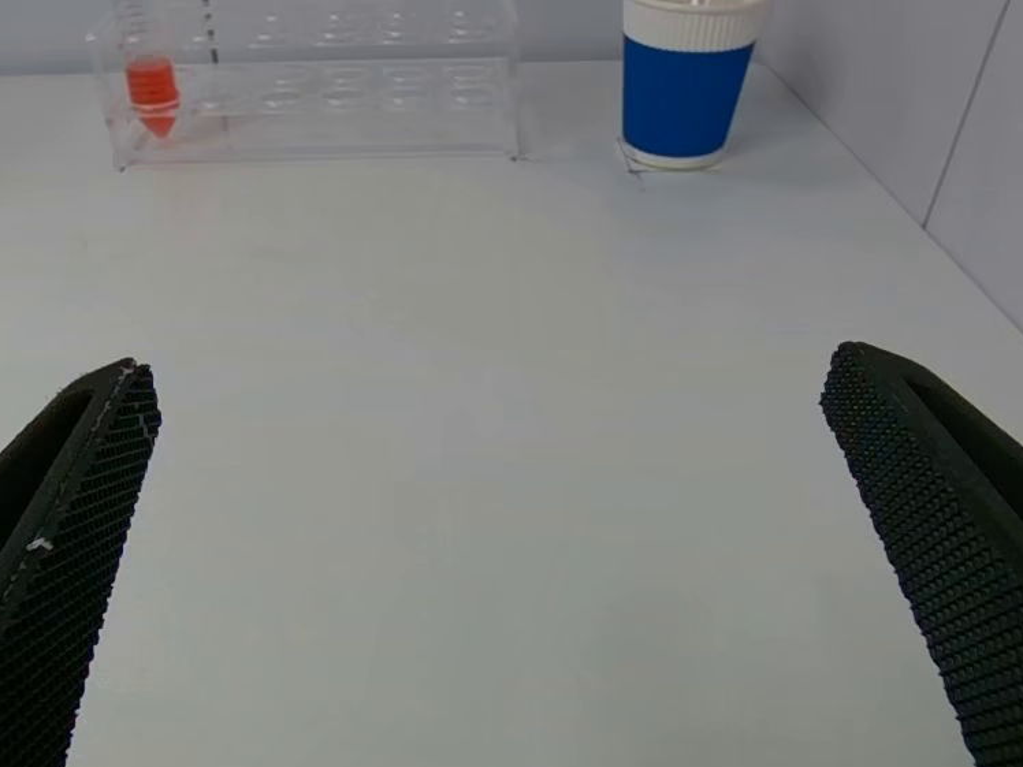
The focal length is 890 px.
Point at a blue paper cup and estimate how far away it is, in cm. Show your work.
Pixel: (685, 40)
Opposite edges: (696, 167), (698, 5)
Size in the image = √((698 - 696)² + (167 - 5)²) = 162 px
Real size ≈ 8.8 cm
Depth = focal length × real size / size in the image = 890 × 8.8 / 162 = 48.3 cm
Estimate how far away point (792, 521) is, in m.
0.293
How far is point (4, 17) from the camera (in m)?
0.643
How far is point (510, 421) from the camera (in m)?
0.336
